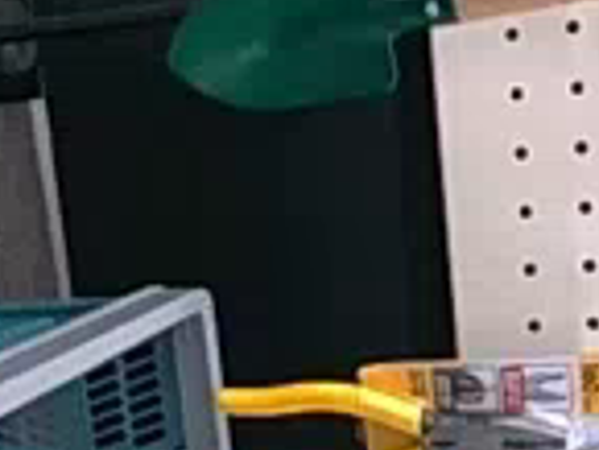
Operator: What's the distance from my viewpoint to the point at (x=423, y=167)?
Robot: Approx. 49.2 cm.
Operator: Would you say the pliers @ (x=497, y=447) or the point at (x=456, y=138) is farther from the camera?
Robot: The point at (x=456, y=138).
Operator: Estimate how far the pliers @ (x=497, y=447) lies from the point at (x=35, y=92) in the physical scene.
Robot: Approx. 37.0 cm.
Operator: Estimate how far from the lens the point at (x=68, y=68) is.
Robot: Approx. 57.1 cm.
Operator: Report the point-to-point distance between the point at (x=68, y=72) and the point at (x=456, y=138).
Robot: Approx. 25.9 cm.
